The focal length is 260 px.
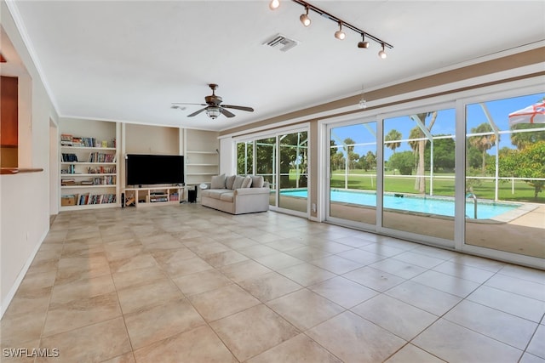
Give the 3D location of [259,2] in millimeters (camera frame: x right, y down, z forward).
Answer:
(-112, -1521, 2221)

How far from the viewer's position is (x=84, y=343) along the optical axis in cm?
165

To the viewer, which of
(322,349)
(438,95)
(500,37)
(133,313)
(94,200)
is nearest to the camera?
(322,349)

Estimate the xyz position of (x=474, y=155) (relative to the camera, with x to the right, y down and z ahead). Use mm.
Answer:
(2726, -344, 3535)

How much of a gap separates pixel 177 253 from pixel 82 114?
558 centimetres

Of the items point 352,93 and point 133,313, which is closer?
point 133,313

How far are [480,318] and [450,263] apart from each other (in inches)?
50.0

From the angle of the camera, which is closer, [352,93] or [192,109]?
[352,93]

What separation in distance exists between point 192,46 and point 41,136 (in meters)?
2.53

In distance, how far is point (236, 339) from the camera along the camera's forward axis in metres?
1.70

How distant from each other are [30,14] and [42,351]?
2828 millimetres

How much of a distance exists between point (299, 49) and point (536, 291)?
3381 mm

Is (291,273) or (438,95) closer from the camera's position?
(291,273)

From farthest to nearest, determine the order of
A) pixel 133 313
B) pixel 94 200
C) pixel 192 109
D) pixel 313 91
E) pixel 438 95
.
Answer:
1. pixel 94 200
2. pixel 192 109
3. pixel 313 91
4. pixel 438 95
5. pixel 133 313

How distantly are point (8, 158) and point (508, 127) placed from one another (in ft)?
19.6

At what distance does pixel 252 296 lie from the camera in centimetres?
229

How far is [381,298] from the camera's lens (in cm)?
225

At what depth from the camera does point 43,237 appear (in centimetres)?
402

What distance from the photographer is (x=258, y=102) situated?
5.46m

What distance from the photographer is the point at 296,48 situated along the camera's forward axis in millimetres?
3061

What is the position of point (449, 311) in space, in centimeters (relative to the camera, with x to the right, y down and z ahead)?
(138, 102, 205)

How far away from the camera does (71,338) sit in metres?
1.70

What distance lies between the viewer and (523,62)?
296 cm
